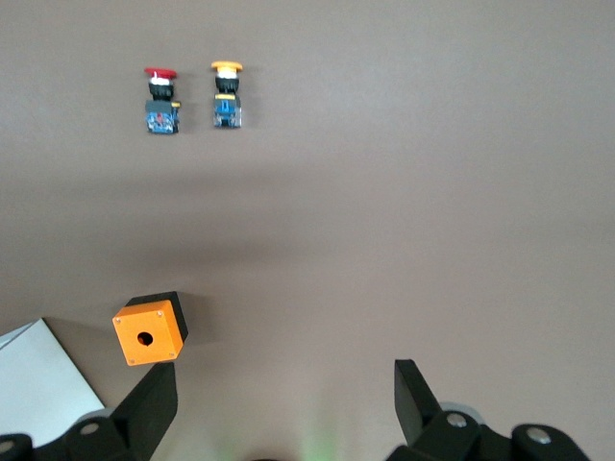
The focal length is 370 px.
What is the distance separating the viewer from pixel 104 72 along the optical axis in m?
0.473

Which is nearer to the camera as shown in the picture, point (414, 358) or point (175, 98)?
point (175, 98)

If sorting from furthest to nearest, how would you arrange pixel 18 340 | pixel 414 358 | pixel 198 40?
pixel 414 358
pixel 18 340
pixel 198 40

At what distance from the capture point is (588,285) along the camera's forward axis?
1.917 ft

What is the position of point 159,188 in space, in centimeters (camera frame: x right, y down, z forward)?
(-20.9, -6.1, 51.8)

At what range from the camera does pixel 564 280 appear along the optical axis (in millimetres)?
581

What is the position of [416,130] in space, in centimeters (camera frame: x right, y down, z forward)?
(14.6, -14.0, 50.8)

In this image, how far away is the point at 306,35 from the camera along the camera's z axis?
46.9 centimetres

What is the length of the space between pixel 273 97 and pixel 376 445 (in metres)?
0.608

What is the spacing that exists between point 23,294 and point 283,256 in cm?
39.5

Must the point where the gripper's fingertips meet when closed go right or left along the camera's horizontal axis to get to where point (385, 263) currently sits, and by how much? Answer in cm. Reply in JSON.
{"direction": "right", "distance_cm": 12.5}

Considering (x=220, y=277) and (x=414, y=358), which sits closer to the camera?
(x=220, y=277)

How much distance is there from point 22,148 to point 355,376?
1.945 ft

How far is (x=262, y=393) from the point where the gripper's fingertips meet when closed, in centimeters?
50.8

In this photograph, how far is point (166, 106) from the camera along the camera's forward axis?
45.7 centimetres

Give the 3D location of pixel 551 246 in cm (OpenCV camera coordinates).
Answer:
(36.8, 2.2, 56.3)

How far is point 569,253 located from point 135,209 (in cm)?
65.2

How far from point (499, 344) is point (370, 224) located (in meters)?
0.305

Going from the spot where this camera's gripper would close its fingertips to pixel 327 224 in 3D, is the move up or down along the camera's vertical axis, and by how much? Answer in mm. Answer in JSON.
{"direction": "up", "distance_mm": 71}

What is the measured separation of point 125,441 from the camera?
0.111m

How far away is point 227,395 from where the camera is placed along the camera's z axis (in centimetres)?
61.9

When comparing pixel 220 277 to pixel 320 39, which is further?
pixel 220 277

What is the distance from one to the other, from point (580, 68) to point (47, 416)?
2.823ft

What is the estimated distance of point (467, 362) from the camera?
2.025 ft

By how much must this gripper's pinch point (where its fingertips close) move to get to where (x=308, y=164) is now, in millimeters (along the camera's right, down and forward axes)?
(10, -153, 352)

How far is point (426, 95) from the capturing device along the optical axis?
0.496 metres

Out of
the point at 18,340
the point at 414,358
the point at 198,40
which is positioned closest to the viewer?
the point at 198,40
